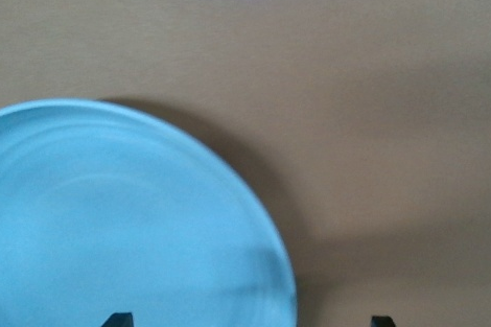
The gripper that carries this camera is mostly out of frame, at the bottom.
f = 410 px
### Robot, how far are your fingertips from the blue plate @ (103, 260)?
100 mm

